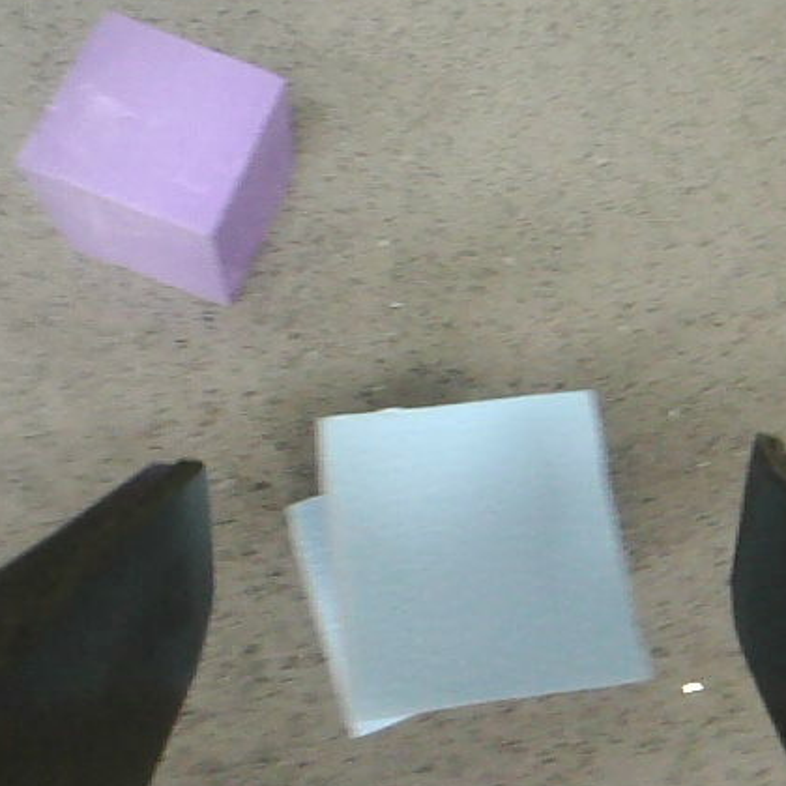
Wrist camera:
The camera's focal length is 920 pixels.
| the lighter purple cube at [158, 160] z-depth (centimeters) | 27.0 |
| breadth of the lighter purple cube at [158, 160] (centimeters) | 8.2 |
